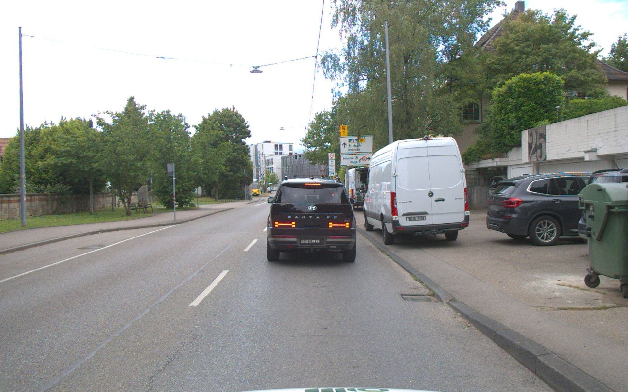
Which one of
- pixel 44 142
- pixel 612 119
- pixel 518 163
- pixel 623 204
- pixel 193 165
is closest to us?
pixel 623 204

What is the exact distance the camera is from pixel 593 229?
7.41m

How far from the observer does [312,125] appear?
238ft

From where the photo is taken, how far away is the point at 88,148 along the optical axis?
34416mm

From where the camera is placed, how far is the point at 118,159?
101ft

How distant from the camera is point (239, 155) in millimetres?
67424

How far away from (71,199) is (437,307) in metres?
35.6

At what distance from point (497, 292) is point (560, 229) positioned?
19.4 feet

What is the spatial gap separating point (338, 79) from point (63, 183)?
65.8 feet

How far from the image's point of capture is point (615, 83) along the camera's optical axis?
34.9 meters

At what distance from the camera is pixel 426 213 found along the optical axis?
1292 centimetres

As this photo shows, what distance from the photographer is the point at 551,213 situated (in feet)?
41.4

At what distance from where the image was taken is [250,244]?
1421cm

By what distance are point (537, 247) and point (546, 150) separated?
9607mm

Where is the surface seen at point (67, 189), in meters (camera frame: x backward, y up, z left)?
(-35.43, 0.20, 16.90)

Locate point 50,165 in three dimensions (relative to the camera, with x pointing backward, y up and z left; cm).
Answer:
(-3151, 157, 1602)

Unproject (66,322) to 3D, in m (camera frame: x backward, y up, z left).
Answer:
(-6.23, -1.46, 2.99)

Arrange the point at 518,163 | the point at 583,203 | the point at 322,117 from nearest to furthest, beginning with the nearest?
the point at 583,203, the point at 518,163, the point at 322,117

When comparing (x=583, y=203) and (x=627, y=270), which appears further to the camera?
(x=583, y=203)

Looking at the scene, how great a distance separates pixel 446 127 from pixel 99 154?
21.8 meters

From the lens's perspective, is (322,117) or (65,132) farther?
(322,117)

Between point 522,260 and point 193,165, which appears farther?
point 193,165

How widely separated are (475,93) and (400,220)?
2140 cm
